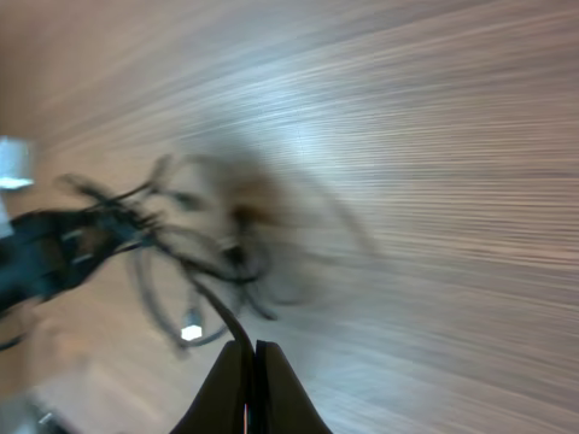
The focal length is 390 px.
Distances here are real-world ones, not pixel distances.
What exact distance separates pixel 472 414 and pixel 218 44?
0.360 m

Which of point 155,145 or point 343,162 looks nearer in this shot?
point 343,162

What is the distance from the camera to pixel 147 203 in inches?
18.27

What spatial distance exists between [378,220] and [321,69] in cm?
12.2

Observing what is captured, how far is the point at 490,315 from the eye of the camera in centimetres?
25.9

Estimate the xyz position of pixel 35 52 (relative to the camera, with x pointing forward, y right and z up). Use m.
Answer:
(0.589, -0.408, 0.265)

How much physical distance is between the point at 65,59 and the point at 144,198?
259mm

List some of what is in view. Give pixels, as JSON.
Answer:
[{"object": "cord", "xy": [216, 306]}]

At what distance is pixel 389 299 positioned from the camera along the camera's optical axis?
0.979 feet

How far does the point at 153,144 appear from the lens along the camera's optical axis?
43.9 cm

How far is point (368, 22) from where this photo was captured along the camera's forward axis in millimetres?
275

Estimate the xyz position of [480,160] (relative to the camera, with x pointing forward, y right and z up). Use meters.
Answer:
(0.250, 0.116, 0.034)

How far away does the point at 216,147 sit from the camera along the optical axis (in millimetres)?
380

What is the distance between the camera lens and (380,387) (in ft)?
1.029

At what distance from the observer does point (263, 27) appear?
32.7 centimetres

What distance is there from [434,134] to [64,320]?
2.268 feet

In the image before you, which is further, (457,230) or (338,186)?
(338,186)

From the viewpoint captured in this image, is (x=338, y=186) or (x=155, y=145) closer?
(x=338, y=186)
